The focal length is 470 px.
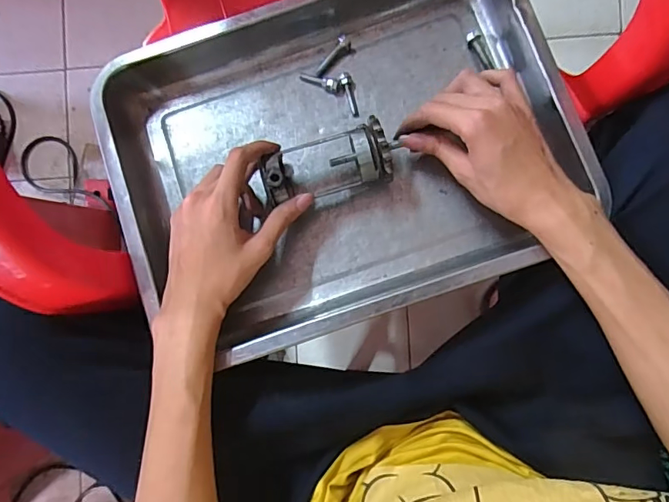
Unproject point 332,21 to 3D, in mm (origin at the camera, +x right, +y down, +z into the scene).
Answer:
(-1, -223, 460)

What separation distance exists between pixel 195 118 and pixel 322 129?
12.5 centimetres

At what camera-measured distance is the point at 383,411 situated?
1.445ft

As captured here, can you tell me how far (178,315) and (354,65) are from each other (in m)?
0.283

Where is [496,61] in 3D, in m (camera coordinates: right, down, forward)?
(0.151, -0.176, 0.439)

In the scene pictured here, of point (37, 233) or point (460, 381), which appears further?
point (460, 381)

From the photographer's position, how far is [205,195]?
1.202ft

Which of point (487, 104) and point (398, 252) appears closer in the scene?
point (487, 104)

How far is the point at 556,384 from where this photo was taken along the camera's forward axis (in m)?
0.405

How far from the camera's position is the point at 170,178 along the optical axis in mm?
454

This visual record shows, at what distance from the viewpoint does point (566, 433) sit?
39.9 cm

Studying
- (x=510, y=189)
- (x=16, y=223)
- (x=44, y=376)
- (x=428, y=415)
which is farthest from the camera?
(x=428, y=415)

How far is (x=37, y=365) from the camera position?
15.35 inches

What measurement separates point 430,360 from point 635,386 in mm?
166

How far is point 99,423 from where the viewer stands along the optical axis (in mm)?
422

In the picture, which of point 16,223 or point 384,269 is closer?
point 16,223

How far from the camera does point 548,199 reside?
1.136ft

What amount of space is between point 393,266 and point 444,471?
18.5cm

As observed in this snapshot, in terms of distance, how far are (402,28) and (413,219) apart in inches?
7.46

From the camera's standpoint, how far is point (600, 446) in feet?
1.253

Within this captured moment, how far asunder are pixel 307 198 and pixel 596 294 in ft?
0.765

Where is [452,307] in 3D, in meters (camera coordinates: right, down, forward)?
(0.209, 0.100, 0.832)

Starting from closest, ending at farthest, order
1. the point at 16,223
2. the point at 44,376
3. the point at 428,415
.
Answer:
the point at 16,223, the point at 44,376, the point at 428,415
